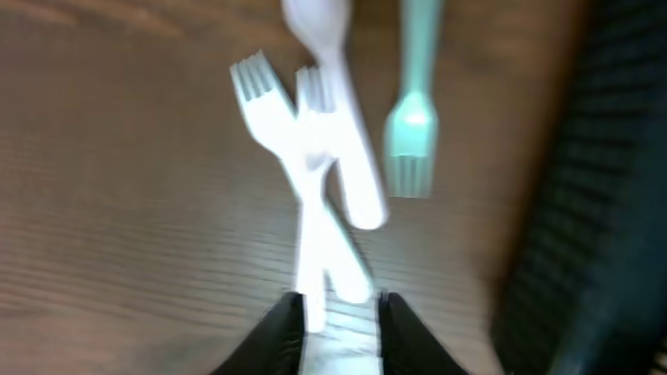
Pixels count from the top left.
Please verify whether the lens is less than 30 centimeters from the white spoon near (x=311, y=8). Yes
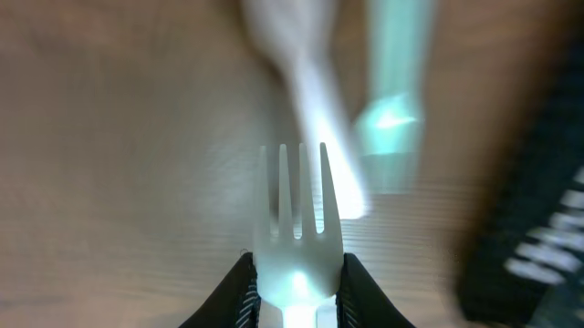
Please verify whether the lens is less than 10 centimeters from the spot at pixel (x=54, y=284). No
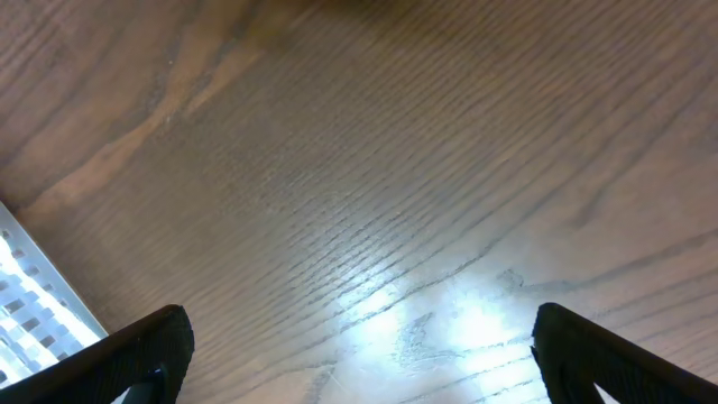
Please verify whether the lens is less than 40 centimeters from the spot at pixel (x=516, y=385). Yes
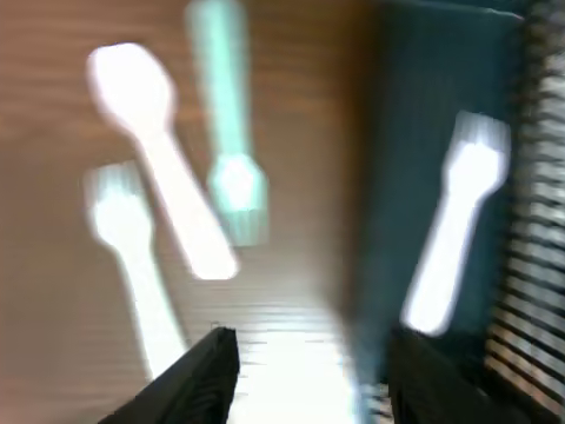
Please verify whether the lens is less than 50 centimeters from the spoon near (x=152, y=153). Yes
